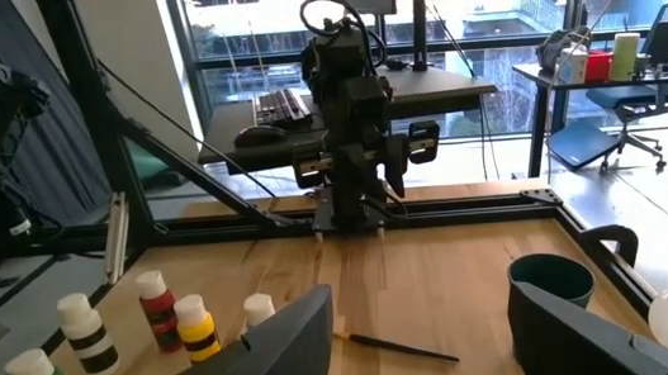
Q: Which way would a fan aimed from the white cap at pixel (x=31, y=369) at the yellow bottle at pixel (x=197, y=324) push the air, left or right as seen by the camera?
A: right
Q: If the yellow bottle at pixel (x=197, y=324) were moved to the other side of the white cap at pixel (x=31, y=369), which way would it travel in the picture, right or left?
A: left
